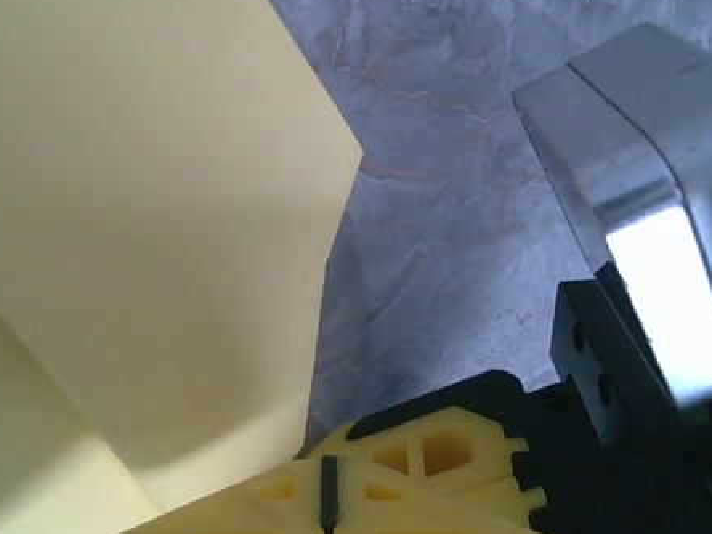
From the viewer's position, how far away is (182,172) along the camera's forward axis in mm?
96

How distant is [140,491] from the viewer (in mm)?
107

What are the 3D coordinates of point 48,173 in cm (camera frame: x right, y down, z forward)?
(-4.0, -1.2, 8.0)

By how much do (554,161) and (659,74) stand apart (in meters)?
0.02

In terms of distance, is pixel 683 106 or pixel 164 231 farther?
pixel 164 231

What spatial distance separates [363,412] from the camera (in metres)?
0.16

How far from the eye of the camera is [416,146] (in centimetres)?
14.5

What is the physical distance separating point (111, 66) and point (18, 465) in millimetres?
58

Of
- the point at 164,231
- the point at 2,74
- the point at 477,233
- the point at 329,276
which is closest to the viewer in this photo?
the point at 2,74

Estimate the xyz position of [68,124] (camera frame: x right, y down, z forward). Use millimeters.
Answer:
(-38, -19, 80)

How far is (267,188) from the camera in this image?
112 millimetres

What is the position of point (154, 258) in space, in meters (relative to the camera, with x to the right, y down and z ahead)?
(-0.031, -0.001, 0.096)

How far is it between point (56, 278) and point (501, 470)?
81 millimetres

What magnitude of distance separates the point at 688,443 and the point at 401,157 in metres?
0.08

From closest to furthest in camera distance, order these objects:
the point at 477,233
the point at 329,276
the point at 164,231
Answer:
the point at 164,231, the point at 329,276, the point at 477,233

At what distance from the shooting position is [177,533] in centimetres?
6.6

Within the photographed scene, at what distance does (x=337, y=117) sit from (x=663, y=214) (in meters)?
0.07

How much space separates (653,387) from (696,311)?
4.3 centimetres

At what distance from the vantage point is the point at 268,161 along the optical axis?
0.11 metres

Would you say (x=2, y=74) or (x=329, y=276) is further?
(x=329, y=276)

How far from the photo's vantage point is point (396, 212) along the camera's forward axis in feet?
0.48

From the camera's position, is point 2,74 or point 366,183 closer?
point 2,74

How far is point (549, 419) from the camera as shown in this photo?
12.1 centimetres
